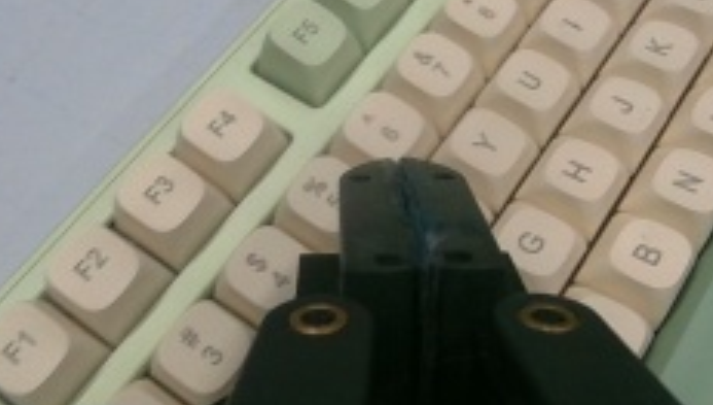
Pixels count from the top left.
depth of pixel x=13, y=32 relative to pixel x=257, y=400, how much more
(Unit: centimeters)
15.0 cm
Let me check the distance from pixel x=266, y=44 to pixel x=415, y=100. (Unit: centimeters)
3.5 cm
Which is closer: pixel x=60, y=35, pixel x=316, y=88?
Pixel x=316, y=88
